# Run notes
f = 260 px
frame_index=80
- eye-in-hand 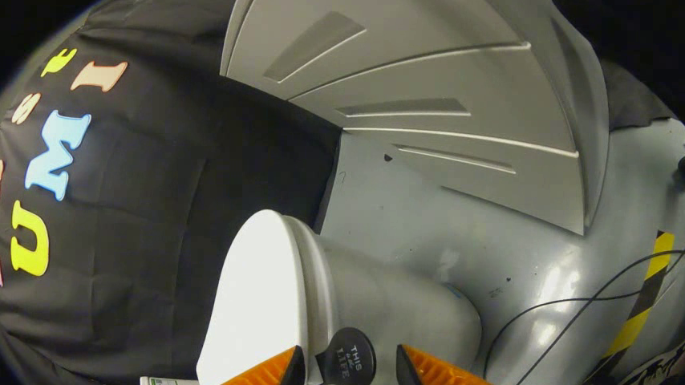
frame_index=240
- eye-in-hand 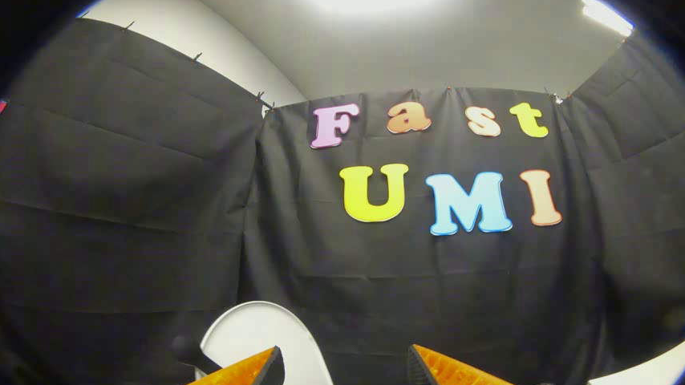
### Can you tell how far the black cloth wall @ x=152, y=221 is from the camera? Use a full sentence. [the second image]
The range from the camera to the black cloth wall @ x=152, y=221 is 823 mm.

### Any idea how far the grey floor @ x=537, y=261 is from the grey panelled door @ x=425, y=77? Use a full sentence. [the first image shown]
Measured point to point, the grey floor @ x=537, y=261 and the grey panelled door @ x=425, y=77 are 422 mm apart.

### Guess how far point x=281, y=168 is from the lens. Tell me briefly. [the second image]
The camera is separated from point x=281, y=168 by 1363 mm.

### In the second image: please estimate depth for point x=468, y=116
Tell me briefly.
Point x=468, y=116 is at a depth of 1318 mm.

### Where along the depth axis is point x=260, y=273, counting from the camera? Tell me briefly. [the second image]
The distance from the camera to point x=260, y=273 is 1095 mm.

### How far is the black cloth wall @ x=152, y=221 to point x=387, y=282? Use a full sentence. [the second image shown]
Going straight from the black cloth wall @ x=152, y=221 to point x=387, y=282 covers 991 mm.

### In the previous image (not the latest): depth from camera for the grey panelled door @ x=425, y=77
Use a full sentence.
In camera coordinates, the grey panelled door @ x=425, y=77 has a depth of 166 mm.

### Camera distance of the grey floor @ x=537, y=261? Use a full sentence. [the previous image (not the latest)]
From the lens, the grey floor @ x=537, y=261 is about 365 mm away.

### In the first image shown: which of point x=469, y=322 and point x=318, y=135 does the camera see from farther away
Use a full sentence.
Given point x=469, y=322 and point x=318, y=135, the farther one from the lens is point x=318, y=135.

